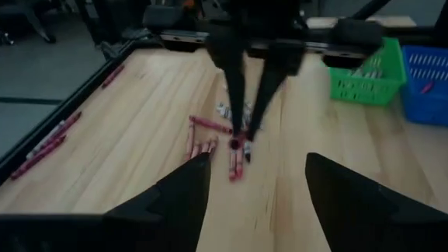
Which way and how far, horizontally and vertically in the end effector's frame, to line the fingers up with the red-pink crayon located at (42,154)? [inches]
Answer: Left: 12.5 in / down: 4.9 in
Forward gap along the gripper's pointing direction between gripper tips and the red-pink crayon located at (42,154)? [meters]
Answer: 0.249 m
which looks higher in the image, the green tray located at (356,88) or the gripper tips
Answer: The green tray located at (356,88)
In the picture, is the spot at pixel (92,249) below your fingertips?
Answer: Yes
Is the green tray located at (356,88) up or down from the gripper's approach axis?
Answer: Down
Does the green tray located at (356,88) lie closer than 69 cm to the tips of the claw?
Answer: Yes
